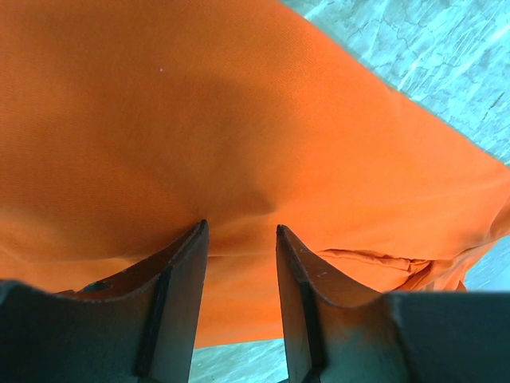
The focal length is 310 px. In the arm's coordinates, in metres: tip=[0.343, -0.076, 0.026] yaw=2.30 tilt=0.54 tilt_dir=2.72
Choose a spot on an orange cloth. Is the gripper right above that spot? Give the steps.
Orange cloth: pixel (154, 117)
Spot straight below the gripper: (231, 216)
Offset right in the picture ≈ -0.027 m
Offset up in the picture ≈ 0.057 m
Picture right, in the arm's axes = (cos(yaw), sin(yaw)) = (cos(2.30), sin(2.30)) = (-0.666, 0.746)
Picture up, in the arm's axes = (-sin(yaw), cos(yaw)) = (-0.746, -0.666)
Move = offset right * picture right + offset up * picture up = -0.027 * (-0.666, 0.746) + 0.057 * (-0.746, -0.666) = (-0.025, -0.058) m
Target = tip + move = (0.343, -0.076) + (-0.025, -0.058) = (0.318, -0.134) m
Length of the move = sqrt((-0.025)^2 + (-0.058)^2) = 0.063 m
Lined up (within 0.02 m)? 0.063 >= 0.02, so no
